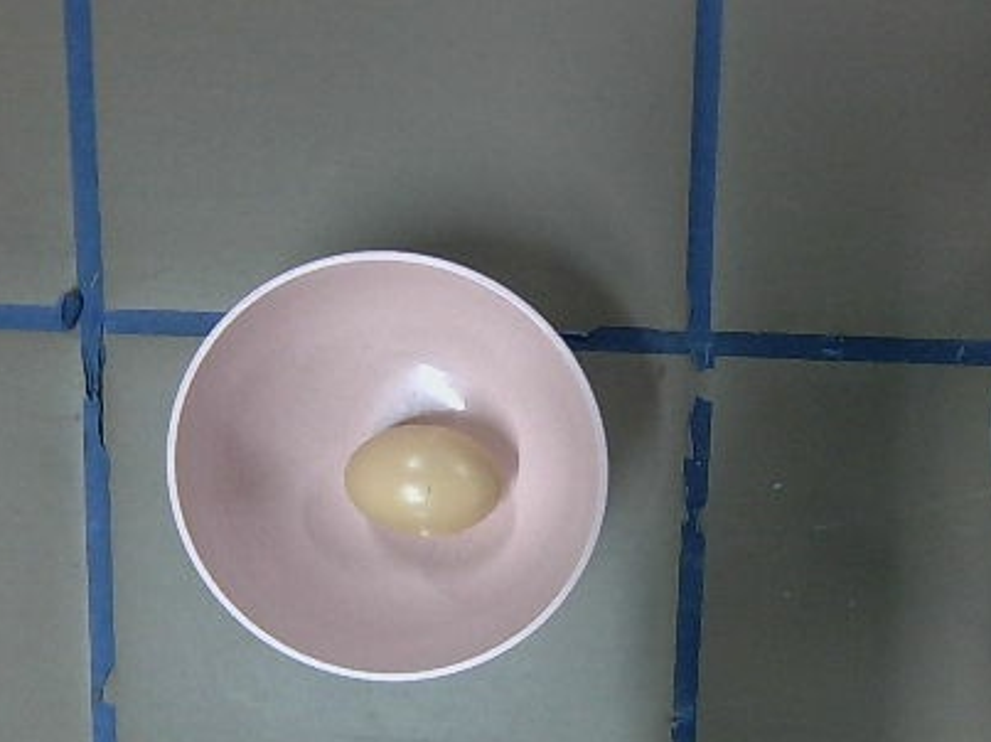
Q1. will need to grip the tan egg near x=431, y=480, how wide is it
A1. About 4.1 cm.

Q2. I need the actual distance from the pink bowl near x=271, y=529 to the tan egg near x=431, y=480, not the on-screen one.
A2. Estimated: 6.7 cm.

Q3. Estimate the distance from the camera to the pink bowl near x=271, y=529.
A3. 43.1 cm.

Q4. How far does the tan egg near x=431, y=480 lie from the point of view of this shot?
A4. Around 41.6 cm.

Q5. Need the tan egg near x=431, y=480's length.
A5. I make the tan egg near x=431, y=480 about 5.8 cm.

